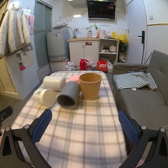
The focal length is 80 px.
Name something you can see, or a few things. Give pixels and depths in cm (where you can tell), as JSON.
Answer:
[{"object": "plain white cup", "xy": [53, 82], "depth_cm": 34.7}, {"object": "brown paper cup", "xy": [90, 85], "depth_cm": 27.6}, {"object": "checked cloth", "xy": [134, 80], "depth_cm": 76.2}, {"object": "grey cup", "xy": [69, 95], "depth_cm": 25.0}, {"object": "grey sofa", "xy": [156, 100]}]

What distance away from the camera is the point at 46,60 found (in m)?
1.85

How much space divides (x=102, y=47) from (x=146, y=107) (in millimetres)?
1759

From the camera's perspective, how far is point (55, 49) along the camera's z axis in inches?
69.67

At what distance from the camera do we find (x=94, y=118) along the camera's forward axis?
242mm

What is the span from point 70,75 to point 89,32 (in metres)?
1.70

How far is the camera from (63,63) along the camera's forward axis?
192.7 centimetres

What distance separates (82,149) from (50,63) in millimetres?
2153

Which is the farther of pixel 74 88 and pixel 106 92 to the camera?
pixel 106 92

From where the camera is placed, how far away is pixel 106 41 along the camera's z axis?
71.28 inches

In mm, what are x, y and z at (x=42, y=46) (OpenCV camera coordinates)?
(-1008, -914, 1571)

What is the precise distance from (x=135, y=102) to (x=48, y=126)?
0.64 m

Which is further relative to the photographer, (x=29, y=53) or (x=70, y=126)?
(x=29, y=53)

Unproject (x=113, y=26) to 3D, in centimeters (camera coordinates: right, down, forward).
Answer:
(79.9, -161.0, 169.2)

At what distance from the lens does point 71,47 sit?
1.80 meters

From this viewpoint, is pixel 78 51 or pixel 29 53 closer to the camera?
pixel 29 53

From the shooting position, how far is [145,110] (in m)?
0.46

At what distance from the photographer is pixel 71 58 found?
76.48 inches
